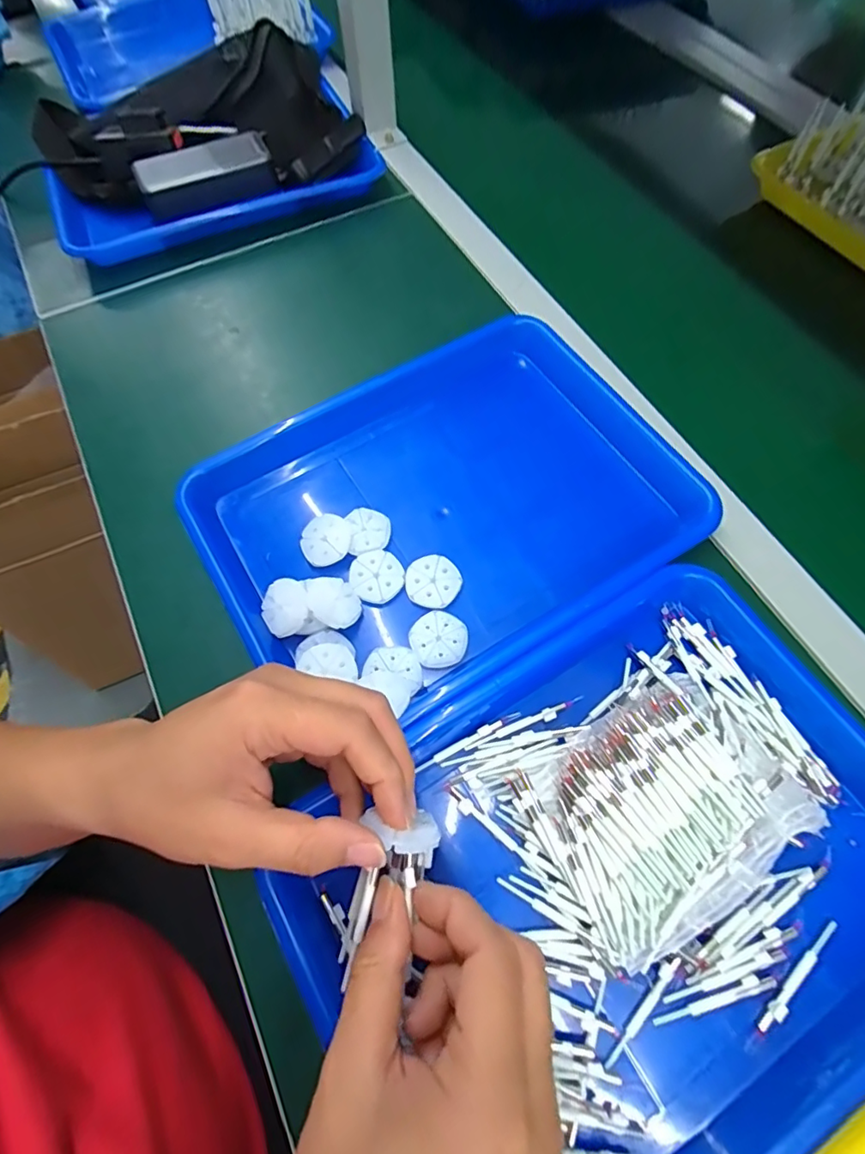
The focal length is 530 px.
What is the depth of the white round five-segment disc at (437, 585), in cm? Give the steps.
Opposite edges: (404, 581), (462, 582)
Physical size ≈ 4.1 cm
Size in pixels = √((462 − 404)² + (582 − 581)²) = 58 px
Depth = focal length × physical size / size in pixels = 530 × 4.1 / 58 = 37.5 cm
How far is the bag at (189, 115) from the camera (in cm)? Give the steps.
Opposite edges: (46, 166), (319, 66)
Physical size ≈ 31.4 cm
Size in pixels = √((319 − 46)² + (166 − 66)²) = 291 px
Depth = focal length × physical size / size in pixels = 530 × 31.4 / 291 = 57.2 cm
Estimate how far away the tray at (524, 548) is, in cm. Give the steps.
Opposite edges: (254, 661), (603, 382)
Physical size ≈ 32.6 cm
Size in pixels = √((603 − 254)² + (661 − 382)²) = 447 px
Depth = focal length × physical size / size in pixels = 530 × 32.6 / 447 = 38.7 cm
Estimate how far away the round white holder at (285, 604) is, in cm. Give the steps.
Opposite edges: (285, 578), (285, 638)
Physical size ≈ 4.1 cm
Size in pixels = 638 − 578 = 60 px
Depth = focal length × physical size / size in pixels = 530 × 4.1 / 60 = 36.2 cm
